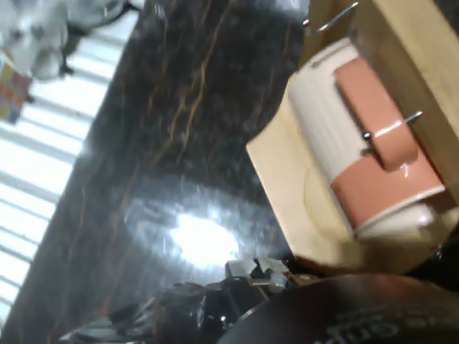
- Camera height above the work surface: 41.0 centimeters
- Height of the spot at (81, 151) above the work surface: 0.0 centimeters
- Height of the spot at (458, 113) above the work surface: 22.3 centimeters
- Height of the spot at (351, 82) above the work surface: 18.8 centimeters
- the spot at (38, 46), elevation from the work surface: 4.4 centimeters
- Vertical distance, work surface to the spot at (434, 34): 22.4 centimeters
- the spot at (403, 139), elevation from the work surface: 20.1 centimeters
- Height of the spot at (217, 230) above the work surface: 0.0 centimeters
